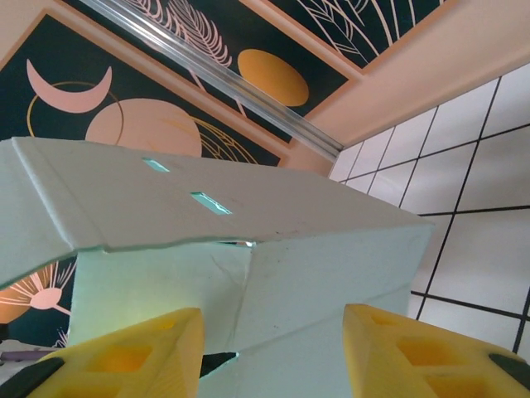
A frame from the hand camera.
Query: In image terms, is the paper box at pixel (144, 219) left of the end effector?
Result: Yep.
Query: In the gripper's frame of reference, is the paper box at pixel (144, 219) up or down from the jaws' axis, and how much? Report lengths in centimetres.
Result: Up by 2.9 cm.
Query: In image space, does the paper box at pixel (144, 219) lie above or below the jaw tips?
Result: Above.
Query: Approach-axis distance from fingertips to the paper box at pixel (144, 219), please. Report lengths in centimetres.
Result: Approx. 0.9 cm.
